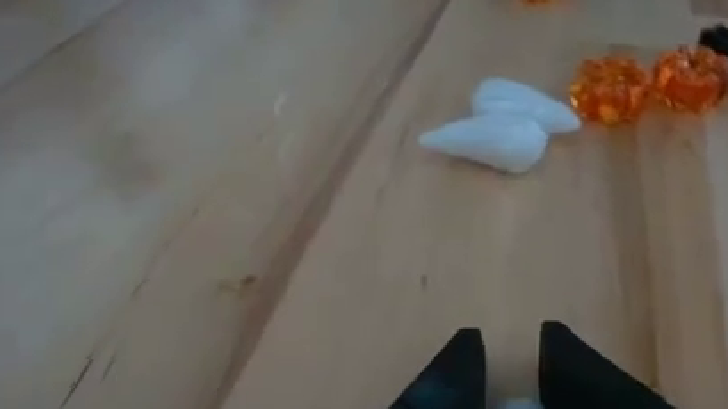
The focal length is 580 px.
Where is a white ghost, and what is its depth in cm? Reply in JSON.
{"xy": [502, 95], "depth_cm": 14.4}
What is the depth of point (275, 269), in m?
0.116
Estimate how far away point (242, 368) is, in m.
0.101
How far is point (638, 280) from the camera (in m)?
0.113
